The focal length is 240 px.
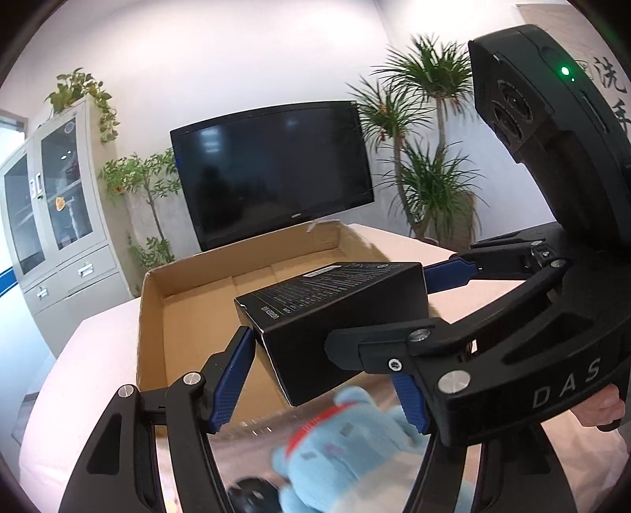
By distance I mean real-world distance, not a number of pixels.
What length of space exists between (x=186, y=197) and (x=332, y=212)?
0.80m

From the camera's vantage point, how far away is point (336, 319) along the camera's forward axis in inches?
4.15

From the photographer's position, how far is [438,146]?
130.9 centimetres

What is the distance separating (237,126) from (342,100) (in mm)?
635

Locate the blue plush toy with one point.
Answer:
(339, 454)

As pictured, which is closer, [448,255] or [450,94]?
[448,255]

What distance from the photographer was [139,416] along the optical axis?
5.8cm

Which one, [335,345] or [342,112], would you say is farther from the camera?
[342,112]

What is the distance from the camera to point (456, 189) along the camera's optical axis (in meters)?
1.22

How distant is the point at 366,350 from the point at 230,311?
1.217 feet

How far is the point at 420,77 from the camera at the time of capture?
1048 millimetres

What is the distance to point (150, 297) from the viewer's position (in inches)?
13.93

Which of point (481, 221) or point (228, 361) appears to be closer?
point (228, 361)

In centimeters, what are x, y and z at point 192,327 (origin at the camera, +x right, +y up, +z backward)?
(-21.6, -10.5, -37.5)

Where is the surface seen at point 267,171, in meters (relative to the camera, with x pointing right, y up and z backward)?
(-0.247, 0.492, -1.162)

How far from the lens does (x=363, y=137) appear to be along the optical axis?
4.256ft

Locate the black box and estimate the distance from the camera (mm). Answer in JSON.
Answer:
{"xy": [335, 312], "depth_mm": 105}

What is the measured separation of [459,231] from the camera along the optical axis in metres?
1.43

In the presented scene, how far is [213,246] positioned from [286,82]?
1050 mm
